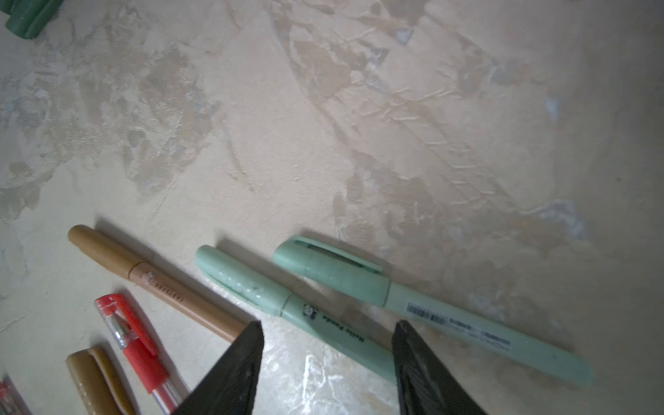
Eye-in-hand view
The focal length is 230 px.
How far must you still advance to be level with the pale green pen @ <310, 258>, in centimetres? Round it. In the pointing direction, the distance still to close between the jaws and the pale green pen @ <310, 258> is 3 centimeters.
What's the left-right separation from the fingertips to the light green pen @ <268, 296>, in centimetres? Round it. To line the gripper up with the light green pen @ <268, 296>, it needs to move 3 centimeters left.
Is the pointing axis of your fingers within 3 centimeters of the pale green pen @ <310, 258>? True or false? True
